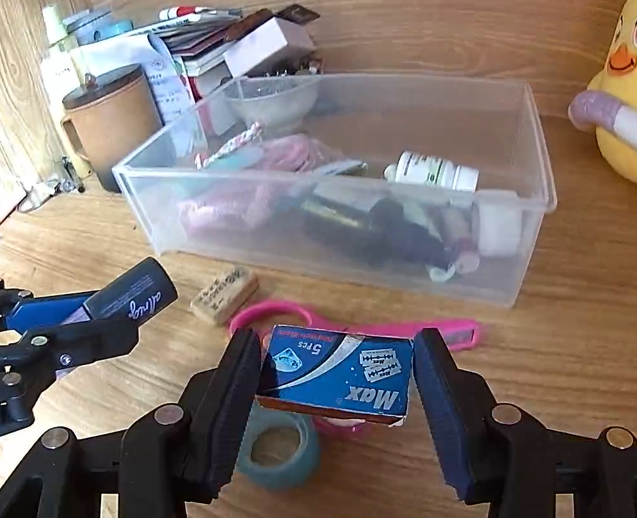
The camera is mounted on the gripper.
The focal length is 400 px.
<question>For this image, is the point at (x=26, y=126) less than 100 centimeters away from the camera?
A) No
B) Yes</question>
<answer>B</answer>
<question>Who is nearer to the camera, the point at (x=82, y=6) or the point at (x=507, y=89)?
A) the point at (x=507, y=89)
B) the point at (x=82, y=6)</question>
<answer>A</answer>
<question>Is the point at (x=129, y=357) farther from the camera than the point at (x=275, y=431)?
A) No
B) Yes</question>
<answer>B</answer>
